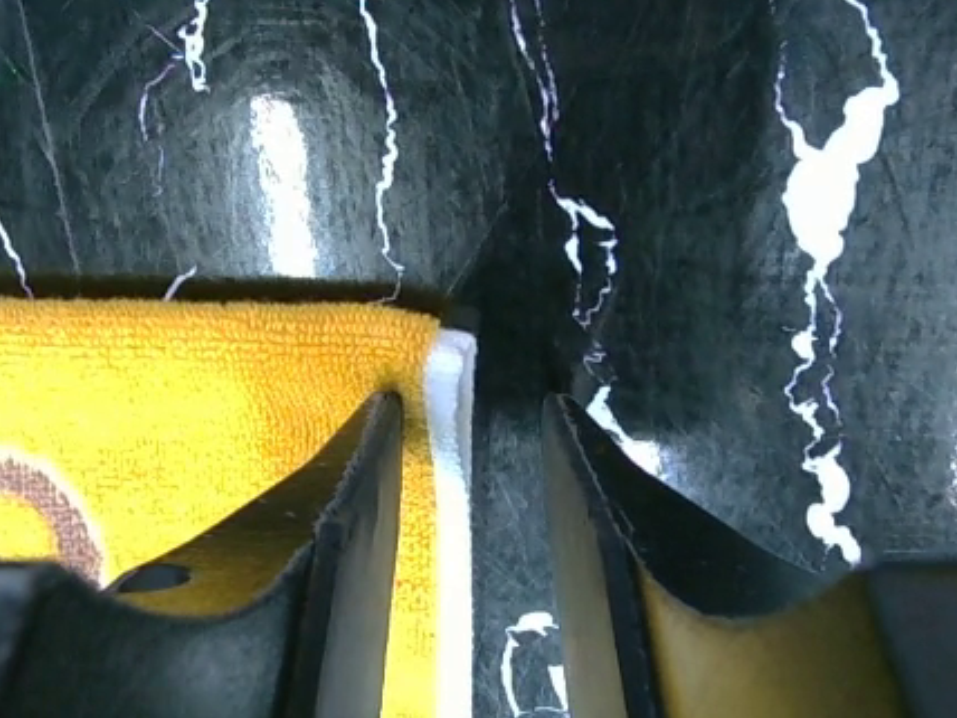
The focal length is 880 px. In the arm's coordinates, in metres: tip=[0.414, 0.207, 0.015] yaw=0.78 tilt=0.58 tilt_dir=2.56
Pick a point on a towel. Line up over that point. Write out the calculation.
Towel: pixel (81, 432)
Going straight down, the gripper lands at: (470, 416)
Gap right in the picture ≈ -0.071 m
Gap up in the picture ≈ -0.007 m
Picture right, in the arm's axes = (cos(yaw), sin(yaw)) = (cos(0.78), sin(0.78)) = (0.711, 0.703)
Picture up, in the arm's axes = (-sin(yaw), cos(yaw)) = (-0.703, 0.711)
Move = gap right · picture right + gap up · picture up = -0.071 · (0.711, 0.703) + (-0.007) · (-0.703, 0.711) = (-0.046, -0.055) m
Target = tip + move = (0.414, 0.207) + (-0.046, -0.055) = (0.368, 0.152) m
Length of the move = √((-0.046)² + (-0.055)²) = 0.072 m
Already lined up (within 0.02 m)? 0.072 ≥ 0.02, so no
